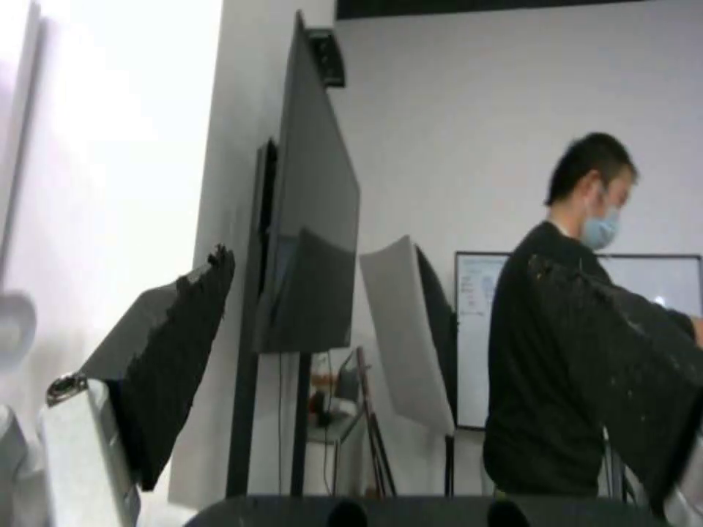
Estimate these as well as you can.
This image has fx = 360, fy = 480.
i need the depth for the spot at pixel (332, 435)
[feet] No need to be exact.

6 feet.

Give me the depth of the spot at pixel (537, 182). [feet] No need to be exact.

10 feet.

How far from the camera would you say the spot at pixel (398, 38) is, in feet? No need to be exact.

11 feet.

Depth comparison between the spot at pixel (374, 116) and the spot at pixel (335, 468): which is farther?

The spot at pixel (374, 116).

